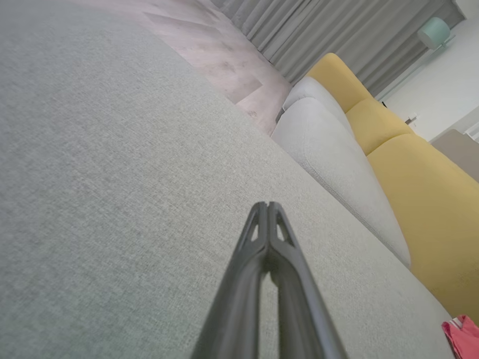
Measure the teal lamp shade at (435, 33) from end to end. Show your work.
Real span ≈ 28.0 cm
Endpoints: (425, 23), (444, 42)
Span in the image = √((444 − 425)² + (42 − 23)²) = 27 px
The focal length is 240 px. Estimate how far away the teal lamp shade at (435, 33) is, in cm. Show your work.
Distance = focal length × real span / span in the image = 240 × 28.0 / 27 = 248.9 cm
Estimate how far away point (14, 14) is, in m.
0.20
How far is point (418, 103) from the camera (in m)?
2.25
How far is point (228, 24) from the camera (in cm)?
289.3
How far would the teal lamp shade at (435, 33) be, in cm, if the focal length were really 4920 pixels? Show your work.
Distance = focal length × real span / span in the image = 4920 × 28.0 / 27 = 5102.2 cm
